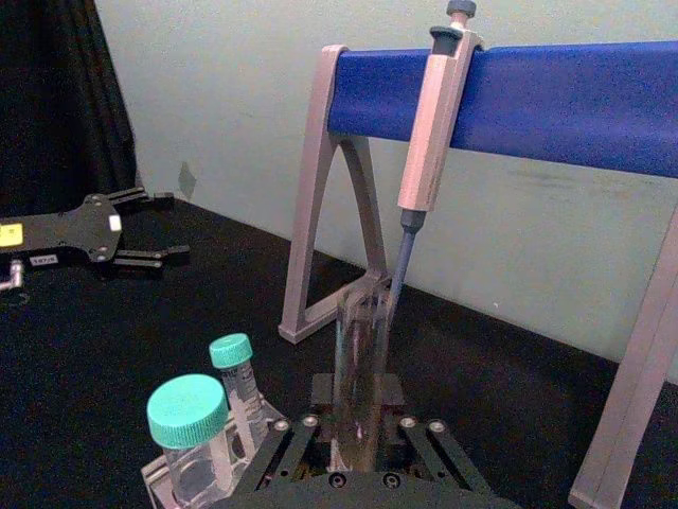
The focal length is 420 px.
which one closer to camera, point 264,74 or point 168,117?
point 264,74
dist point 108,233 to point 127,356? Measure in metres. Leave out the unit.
0.132
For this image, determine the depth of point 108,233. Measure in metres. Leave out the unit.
0.350
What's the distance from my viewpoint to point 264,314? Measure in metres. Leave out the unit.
0.473
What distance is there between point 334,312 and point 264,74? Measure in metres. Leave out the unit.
0.351
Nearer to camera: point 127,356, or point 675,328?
point 675,328
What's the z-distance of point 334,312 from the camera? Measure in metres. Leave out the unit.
0.457
